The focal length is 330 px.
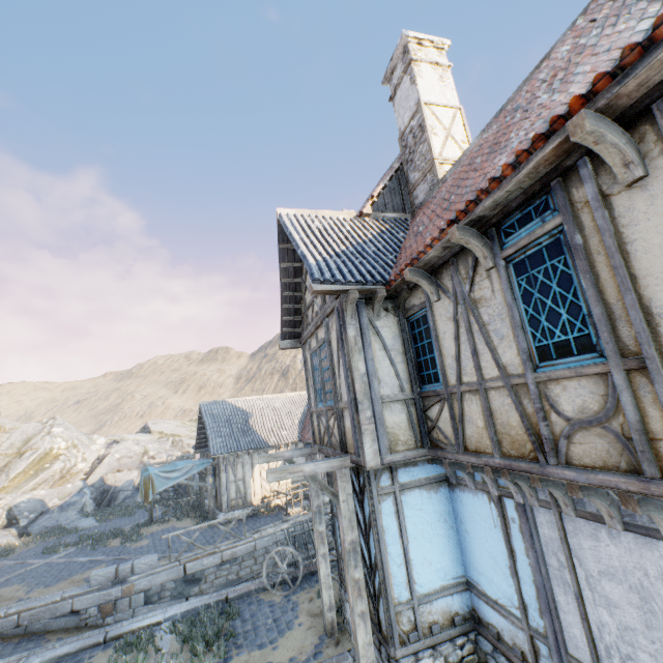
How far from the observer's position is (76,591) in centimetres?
1133

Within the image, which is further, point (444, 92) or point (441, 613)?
point (444, 92)

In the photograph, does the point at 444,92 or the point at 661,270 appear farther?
the point at 444,92

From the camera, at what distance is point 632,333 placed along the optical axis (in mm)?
2713

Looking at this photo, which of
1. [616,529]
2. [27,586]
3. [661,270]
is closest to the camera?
[661,270]

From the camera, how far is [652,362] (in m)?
2.57

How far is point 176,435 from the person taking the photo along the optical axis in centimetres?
3906

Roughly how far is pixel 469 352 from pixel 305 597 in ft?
29.4

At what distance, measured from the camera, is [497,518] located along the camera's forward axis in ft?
16.7

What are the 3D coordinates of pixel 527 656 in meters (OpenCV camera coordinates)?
(2.79, 4.61, 4.71)

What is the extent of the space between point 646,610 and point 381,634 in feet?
13.6

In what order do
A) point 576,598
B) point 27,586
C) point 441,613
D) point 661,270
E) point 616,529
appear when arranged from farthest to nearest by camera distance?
point 27,586
point 441,613
point 576,598
point 616,529
point 661,270

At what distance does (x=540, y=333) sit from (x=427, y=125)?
726 centimetres

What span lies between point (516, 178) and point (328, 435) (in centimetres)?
597

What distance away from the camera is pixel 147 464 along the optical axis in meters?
22.8

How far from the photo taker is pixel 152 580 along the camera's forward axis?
1202cm

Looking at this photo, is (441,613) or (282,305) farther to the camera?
(282,305)

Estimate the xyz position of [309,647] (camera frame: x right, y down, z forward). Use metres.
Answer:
(-0.49, 6.94, 7.27)

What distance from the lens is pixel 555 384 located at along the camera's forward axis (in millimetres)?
3391

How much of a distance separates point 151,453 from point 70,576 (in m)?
18.5

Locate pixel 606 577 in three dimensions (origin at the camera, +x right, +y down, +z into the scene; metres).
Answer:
(2.99, 2.67, 3.60)

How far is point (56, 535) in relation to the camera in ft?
63.0

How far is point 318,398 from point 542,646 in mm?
5568
